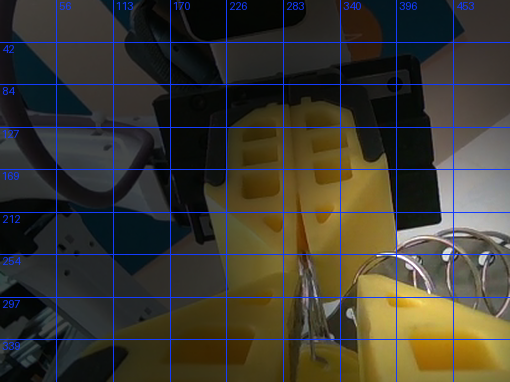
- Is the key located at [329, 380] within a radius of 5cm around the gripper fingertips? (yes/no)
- Yes.
